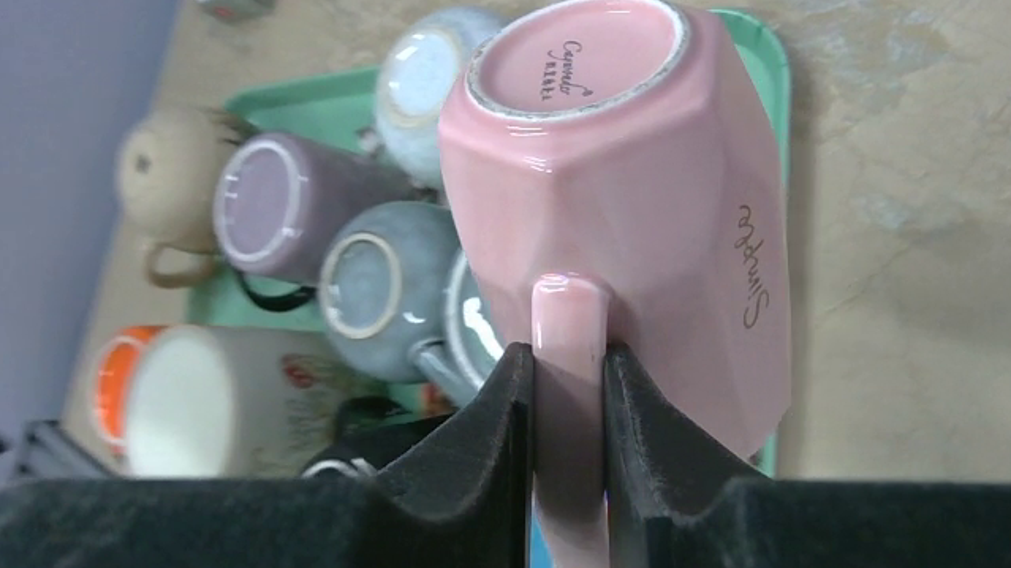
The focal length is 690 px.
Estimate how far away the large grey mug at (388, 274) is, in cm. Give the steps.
True size: about 8.9 cm
Opposite edges: (381, 206), (401, 382)
Size in pixels = sqrt((401 - 381)^2 + (382 - 206)^2) = 177 px
Depth = focal length * true size / size in pixels = 690 * 8.9 / 177 = 34.7 cm
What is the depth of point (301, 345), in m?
0.398
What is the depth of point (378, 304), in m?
0.333
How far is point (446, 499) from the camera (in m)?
0.070
